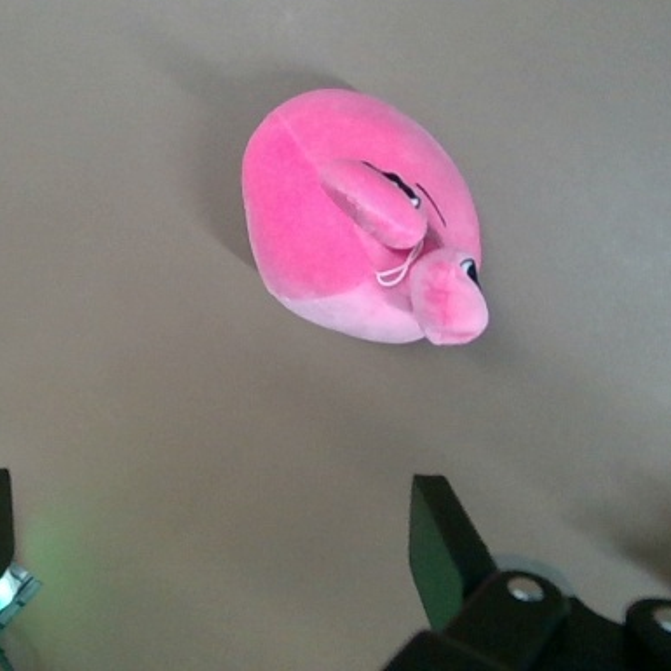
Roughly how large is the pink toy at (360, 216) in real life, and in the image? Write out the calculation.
True span ≈ 16.2 cm
Edges: (348, 90), (373, 338)
Span in the image = √((373 - 348)² + (338 - 90)²) = 249 px
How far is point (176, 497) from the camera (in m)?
0.61
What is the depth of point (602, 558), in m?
0.58
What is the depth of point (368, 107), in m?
0.43
